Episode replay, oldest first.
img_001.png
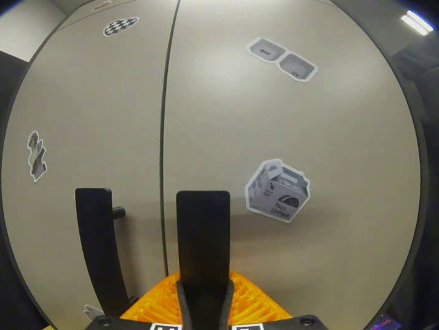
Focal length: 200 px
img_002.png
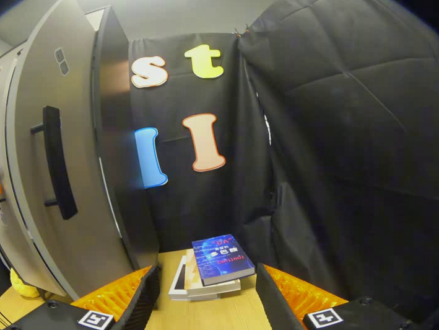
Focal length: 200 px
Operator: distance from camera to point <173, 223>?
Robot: 37.1 centimetres.
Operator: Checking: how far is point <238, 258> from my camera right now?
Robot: 23.3 centimetres.
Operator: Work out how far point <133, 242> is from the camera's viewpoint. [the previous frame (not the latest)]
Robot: 13.4 centimetres.
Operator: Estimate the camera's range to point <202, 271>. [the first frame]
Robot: 9.5 centimetres.
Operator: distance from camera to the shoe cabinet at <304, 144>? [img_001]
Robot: 13.9 centimetres.
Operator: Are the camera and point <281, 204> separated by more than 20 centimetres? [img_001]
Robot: No.
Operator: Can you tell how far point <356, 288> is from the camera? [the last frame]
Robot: 22.1 centimetres.
